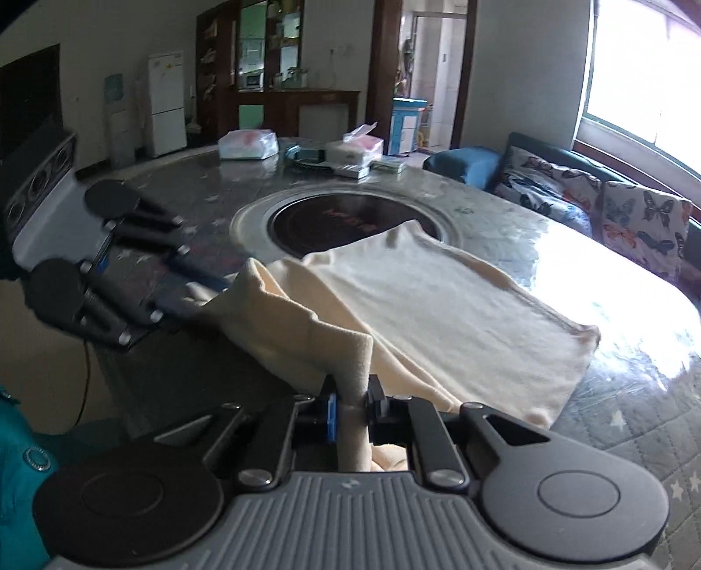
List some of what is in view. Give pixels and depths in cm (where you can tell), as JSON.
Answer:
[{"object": "round glass-topped table", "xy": [635, 386]}, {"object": "dark round hotplate", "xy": [346, 224], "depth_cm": 43.4}, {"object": "cream garment", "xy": [438, 303], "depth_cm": 29.7}]

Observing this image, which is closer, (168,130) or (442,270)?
(442,270)

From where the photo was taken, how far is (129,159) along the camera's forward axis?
3.297 m

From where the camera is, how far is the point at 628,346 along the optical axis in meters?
0.269

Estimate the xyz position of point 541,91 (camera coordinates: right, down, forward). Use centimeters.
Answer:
(118.6, -132.7, 144.4)

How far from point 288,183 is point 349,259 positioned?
279 millimetres

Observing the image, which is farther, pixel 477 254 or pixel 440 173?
pixel 440 173

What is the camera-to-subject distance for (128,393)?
0.642 ft

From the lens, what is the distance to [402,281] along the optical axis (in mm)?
321

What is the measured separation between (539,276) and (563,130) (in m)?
1.879

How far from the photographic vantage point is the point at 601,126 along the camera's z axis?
5.333ft

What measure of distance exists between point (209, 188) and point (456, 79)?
14.337 feet

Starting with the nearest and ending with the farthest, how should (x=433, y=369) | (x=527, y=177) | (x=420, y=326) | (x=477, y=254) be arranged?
(x=433, y=369) < (x=420, y=326) < (x=477, y=254) < (x=527, y=177)

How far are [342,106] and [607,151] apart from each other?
216.6 centimetres

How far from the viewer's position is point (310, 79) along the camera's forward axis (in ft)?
7.933

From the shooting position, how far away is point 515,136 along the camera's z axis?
1644 mm

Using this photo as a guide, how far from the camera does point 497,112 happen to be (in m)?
1.698

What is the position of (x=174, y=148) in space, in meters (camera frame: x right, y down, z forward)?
(-2.352, -2.065, 3.477)
